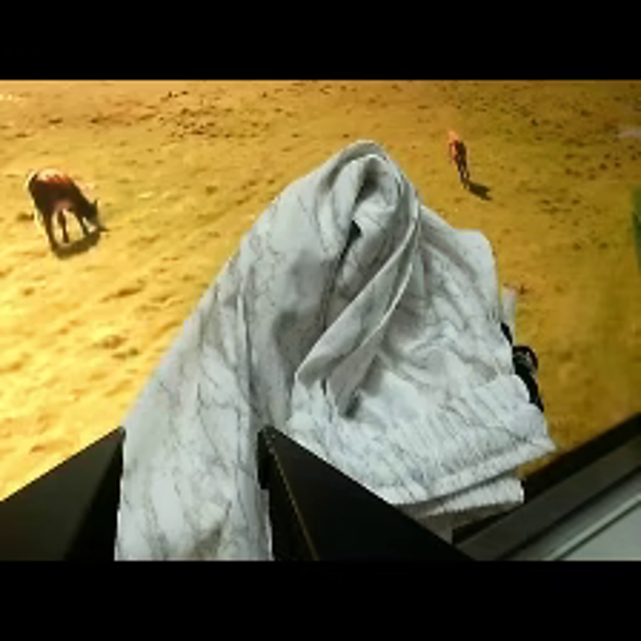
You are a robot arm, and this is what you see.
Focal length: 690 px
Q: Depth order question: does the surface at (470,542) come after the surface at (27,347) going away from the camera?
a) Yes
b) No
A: a
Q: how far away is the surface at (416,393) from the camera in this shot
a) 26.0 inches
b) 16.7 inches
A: b
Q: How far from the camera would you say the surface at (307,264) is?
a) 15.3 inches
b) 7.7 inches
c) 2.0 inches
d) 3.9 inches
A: a
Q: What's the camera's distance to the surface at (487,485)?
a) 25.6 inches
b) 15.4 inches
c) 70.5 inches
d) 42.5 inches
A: b
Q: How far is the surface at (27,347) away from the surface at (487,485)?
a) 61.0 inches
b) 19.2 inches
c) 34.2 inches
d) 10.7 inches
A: d
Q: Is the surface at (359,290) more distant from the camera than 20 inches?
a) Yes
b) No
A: b
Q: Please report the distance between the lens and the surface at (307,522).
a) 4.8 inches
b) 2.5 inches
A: a
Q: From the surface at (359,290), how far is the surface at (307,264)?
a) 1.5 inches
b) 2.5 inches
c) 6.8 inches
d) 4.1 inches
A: a
